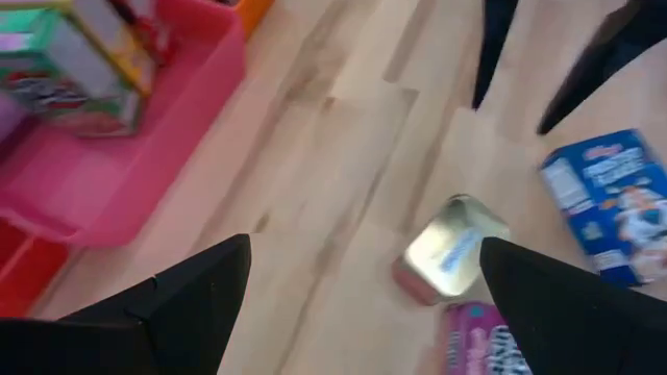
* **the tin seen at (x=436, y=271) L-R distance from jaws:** right: 5.5 cm
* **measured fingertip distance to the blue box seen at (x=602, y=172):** 27.9 cm
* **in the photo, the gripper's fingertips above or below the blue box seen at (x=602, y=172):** below
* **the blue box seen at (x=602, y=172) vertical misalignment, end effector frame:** down: 2.7 cm
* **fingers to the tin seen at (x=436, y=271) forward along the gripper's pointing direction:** 9.3 cm
